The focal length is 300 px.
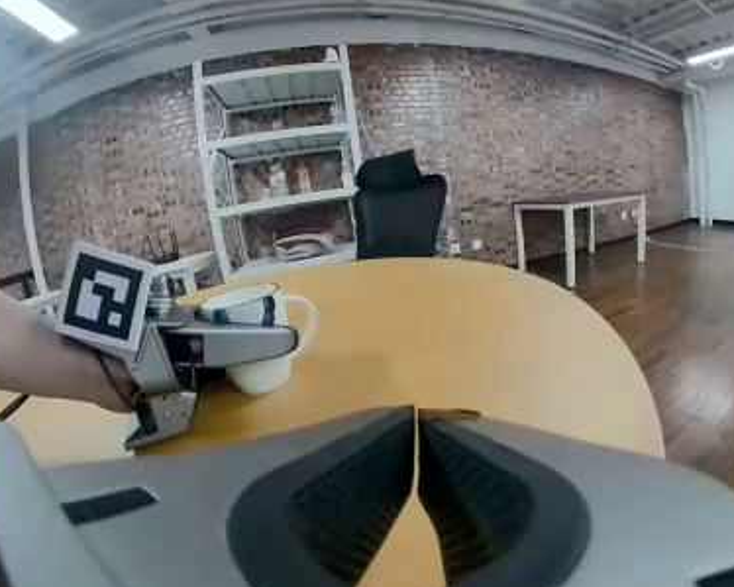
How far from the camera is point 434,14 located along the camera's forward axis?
6.243 ft

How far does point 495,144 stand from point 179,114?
2922 millimetres

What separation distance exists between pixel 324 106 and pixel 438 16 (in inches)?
51.66

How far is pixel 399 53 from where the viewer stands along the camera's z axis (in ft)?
7.310

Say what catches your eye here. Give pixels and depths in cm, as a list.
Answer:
- cup [263, 375]: 27.5 cm

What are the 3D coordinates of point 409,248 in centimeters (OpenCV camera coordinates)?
(18.7, -20.2, 131.7)

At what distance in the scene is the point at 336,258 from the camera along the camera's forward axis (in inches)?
78.19

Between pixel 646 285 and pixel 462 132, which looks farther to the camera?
pixel 462 132

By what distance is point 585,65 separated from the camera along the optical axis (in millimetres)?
2438

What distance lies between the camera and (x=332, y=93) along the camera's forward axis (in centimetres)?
212.4

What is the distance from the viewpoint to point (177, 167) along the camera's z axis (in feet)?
7.322

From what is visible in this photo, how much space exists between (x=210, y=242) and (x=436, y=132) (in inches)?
87.44

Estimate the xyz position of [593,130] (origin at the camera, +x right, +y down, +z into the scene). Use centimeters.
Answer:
(270.2, -196.8, 266.1)

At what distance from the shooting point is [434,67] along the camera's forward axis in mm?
2293

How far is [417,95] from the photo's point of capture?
2345 millimetres

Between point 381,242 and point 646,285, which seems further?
point 646,285

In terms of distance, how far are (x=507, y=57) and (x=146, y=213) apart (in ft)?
12.398

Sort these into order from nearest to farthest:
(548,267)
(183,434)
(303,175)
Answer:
(183,434), (303,175), (548,267)
